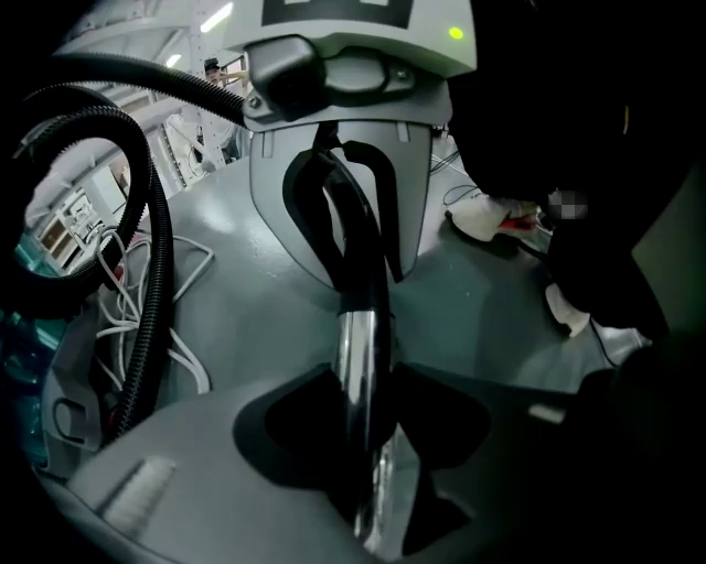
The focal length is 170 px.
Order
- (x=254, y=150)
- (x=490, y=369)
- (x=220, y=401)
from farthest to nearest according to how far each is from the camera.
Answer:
(x=490, y=369)
(x=220, y=401)
(x=254, y=150)

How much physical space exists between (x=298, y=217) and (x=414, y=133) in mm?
75

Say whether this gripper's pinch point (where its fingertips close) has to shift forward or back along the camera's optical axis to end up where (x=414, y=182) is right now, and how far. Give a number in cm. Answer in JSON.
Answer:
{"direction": "back", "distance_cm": 3.3}

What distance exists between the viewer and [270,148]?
0.066m

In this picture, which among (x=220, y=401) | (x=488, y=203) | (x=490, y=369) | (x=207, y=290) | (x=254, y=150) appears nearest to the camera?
(x=254, y=150)

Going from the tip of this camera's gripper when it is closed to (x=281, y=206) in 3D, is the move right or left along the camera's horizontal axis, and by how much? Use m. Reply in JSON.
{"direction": "left", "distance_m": 0.049}

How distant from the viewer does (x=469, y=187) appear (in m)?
0.454

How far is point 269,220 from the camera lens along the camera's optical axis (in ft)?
0.290

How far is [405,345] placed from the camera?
156 mm

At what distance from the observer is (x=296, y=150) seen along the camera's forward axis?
0.068 metres

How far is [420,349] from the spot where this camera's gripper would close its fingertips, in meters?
0.072

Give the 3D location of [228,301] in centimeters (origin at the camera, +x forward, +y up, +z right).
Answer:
(17.2, -2.4, -15.4)

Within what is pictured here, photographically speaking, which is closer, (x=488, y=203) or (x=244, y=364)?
(x=244, y=364)

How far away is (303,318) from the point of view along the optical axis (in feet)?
0.549

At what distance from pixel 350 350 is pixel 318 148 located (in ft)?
0.368

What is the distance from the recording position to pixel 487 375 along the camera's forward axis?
0.441ft

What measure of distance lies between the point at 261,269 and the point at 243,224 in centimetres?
13.9

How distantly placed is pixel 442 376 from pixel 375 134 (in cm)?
12.0

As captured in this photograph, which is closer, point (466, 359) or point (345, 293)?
point (345, 293)

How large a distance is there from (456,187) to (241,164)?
84.2cm

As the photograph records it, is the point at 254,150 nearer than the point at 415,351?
Yes

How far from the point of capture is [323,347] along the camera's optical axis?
0.494 ft

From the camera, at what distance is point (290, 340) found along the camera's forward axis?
0.499 feet

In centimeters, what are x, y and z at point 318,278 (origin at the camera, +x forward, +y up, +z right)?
(10.9, 0.2, -2.5)

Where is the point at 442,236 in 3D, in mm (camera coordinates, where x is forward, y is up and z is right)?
(269, 81, 153)

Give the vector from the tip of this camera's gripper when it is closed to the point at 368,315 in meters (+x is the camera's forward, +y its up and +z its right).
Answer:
(-0.013, 0.033, 0.000)

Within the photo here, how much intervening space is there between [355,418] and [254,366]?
0.116 metres
